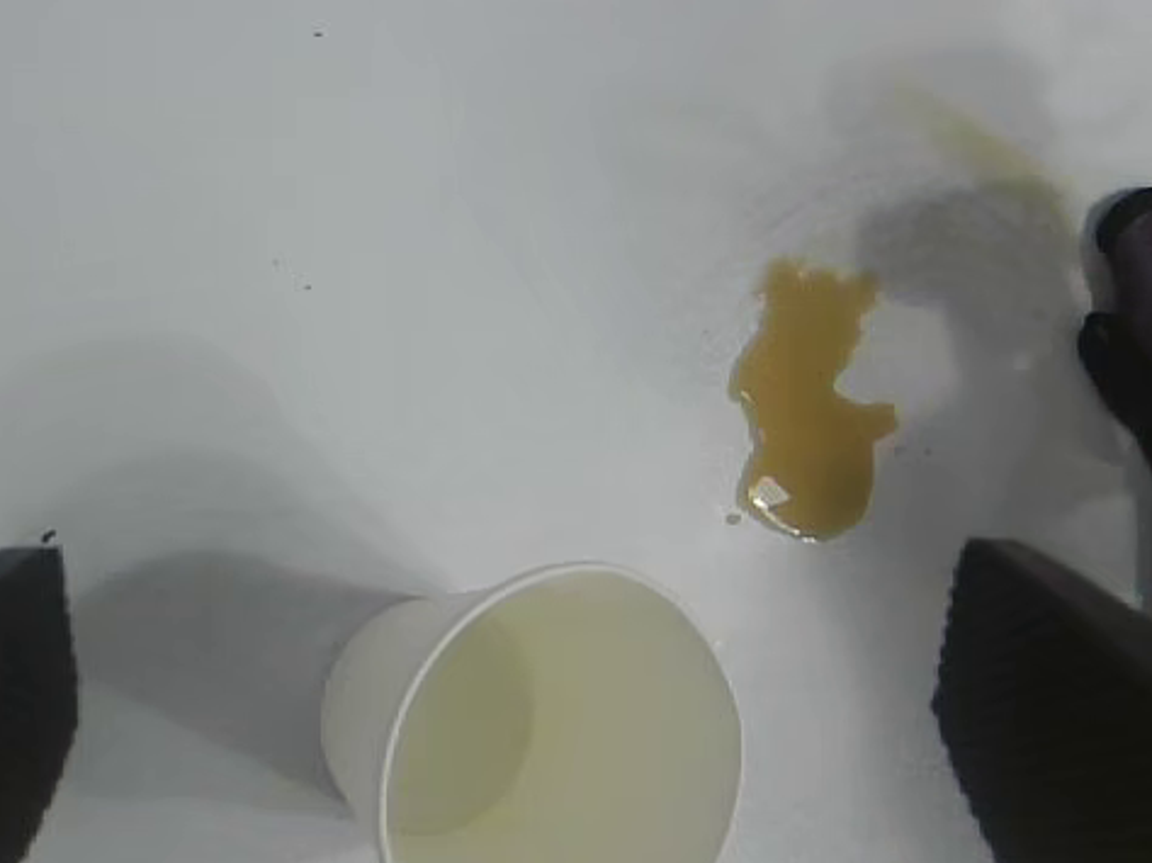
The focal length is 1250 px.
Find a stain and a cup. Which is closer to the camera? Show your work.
Stain: pixel (805, 484), depth ≈ 35.7 cm
Cup: pixel (535, 735), depth ≈ 30.3 cm
Depths: 30.3 < 35.7
Closer: cup
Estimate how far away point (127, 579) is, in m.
0.28
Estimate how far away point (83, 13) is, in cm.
29.5
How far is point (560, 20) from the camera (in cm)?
34.5
